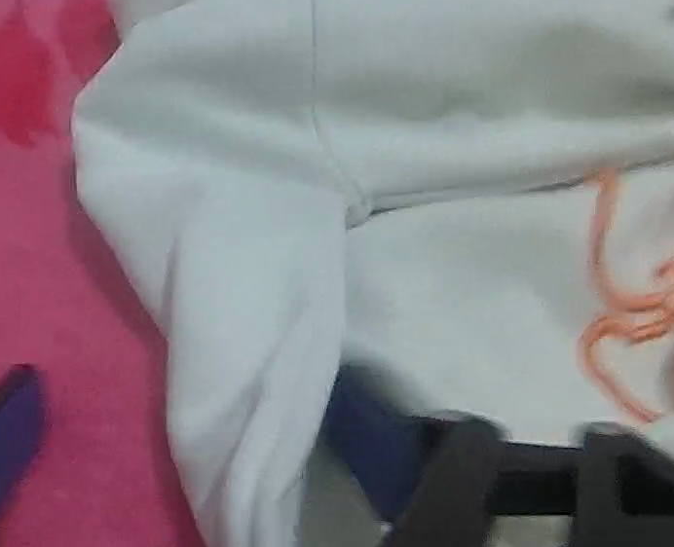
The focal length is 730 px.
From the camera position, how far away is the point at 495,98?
0.203 metres

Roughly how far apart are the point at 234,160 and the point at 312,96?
0.029 metres

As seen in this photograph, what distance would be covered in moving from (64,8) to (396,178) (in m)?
0.175

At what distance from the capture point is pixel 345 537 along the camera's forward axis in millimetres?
143

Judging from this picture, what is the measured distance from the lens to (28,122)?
0.223 meters

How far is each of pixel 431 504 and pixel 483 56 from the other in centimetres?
15.0

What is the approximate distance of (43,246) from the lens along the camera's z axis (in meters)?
0.190

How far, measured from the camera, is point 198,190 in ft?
0.571

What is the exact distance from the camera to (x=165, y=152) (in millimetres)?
182

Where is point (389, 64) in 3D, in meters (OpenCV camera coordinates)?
(0.016, -0.057, 0.195)

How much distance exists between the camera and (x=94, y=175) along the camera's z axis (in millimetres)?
176

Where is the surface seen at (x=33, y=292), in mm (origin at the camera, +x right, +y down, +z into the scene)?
(-79, 6, 179)

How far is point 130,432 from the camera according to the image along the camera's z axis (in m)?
0.160

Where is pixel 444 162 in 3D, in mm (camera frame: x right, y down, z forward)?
(29, -29, 194)

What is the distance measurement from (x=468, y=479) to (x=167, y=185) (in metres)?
0.114

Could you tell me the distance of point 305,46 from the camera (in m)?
0.191

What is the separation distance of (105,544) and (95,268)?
0.079 m
